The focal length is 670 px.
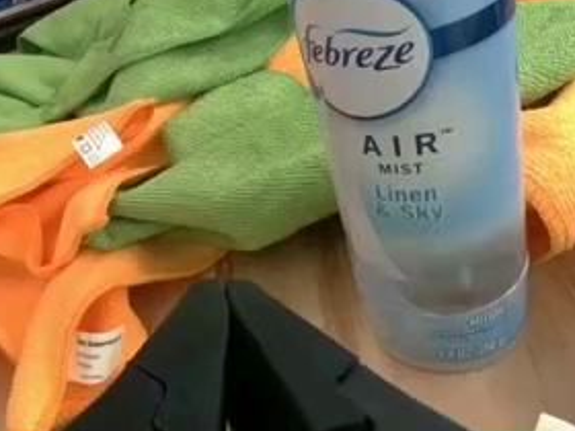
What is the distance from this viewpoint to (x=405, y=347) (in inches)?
9.95

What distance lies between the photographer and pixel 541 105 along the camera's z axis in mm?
281

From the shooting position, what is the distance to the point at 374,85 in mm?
183

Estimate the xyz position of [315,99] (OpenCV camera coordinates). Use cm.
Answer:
(0.8, -3.5, 20.7)

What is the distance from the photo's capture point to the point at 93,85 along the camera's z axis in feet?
1.31

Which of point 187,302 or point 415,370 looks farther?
point 415,370

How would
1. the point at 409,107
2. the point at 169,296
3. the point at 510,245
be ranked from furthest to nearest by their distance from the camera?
the point at 169,296 → the point at 510,245 → the point at 409,107

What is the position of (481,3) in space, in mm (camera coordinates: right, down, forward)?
(47, -52, 172)

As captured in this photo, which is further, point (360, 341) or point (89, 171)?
point (89, 171)

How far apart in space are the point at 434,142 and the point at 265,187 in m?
0.11

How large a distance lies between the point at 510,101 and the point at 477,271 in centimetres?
5.6

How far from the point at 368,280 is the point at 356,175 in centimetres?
4.9

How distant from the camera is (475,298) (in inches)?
9.12

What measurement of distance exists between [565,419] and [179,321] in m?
0.18

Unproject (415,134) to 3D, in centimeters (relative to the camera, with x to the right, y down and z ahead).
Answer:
(3.4, -2.2, 19.0)

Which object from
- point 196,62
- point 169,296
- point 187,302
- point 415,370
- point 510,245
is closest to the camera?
point 187,302

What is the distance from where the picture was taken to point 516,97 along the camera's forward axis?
202 mm

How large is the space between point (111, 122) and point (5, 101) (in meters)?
0.20

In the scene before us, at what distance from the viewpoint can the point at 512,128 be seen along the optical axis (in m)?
0.20

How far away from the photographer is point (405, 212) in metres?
0.21

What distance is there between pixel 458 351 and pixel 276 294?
8.6 centimetres

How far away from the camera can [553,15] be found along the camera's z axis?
0.32 metres
